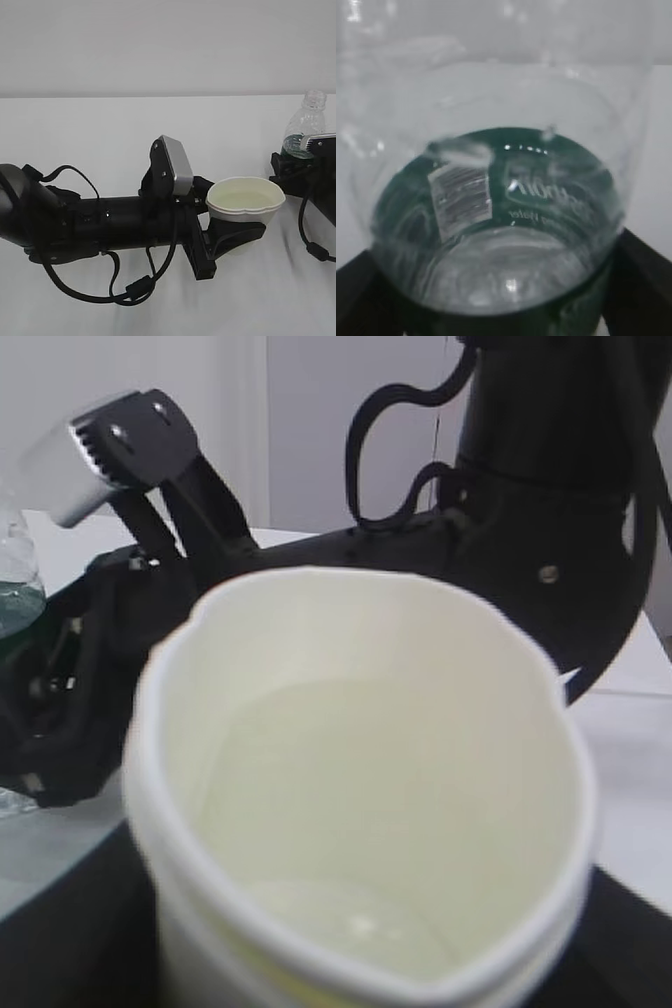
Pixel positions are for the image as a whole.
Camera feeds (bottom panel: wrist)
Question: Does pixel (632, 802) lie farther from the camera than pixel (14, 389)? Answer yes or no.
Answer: No

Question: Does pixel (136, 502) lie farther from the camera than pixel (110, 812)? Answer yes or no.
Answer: No

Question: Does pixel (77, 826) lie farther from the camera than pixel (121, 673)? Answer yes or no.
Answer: Yes

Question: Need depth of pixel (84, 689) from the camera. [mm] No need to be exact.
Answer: 207

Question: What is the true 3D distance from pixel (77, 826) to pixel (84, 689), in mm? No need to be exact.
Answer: 92

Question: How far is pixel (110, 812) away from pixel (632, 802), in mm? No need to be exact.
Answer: 219

